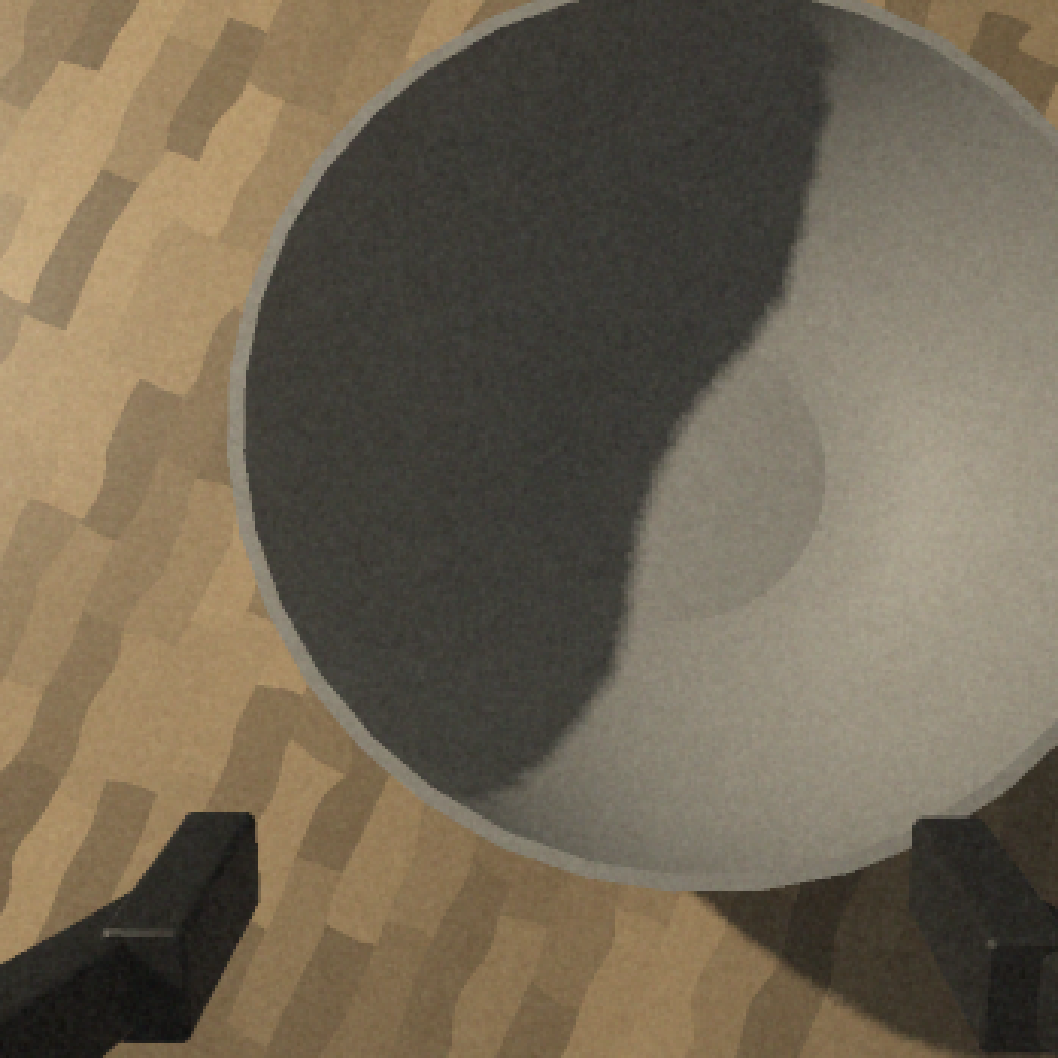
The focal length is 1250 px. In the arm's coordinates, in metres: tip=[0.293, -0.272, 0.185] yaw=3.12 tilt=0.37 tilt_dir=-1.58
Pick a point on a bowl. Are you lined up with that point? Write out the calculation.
Bowl: pixel (701, 431)
Where the gripper would land: (584, 807)
Error right in the image ≈ 0.028 m
Error up in the image ≈ 0.087 m
Image right, in the arm's axes = (cos(yaw), sin(yaw)) = (cos(3.12), sin(3.12)) = (-1.000, 0.022)
Image up, in the arm's axes = (-sin(yaw), cos(yaw)) = (-0.022, -1.000)
Move = error right · image right + error up · image up = 0.028 · (-1.000, 0.022) + 0.087 · (-0.022, -1.000) = (-0.030, -0.086) m
New position = tip + move = (0.293, -0.272) + (-0.030, -0.086) = (0.263, -0.358) m
Distance to move = √((-0.030)² + (-0.086)²) = 0.091 m
Lined up (within 0.02 m)? 0.091 ≥ 0.02, so no
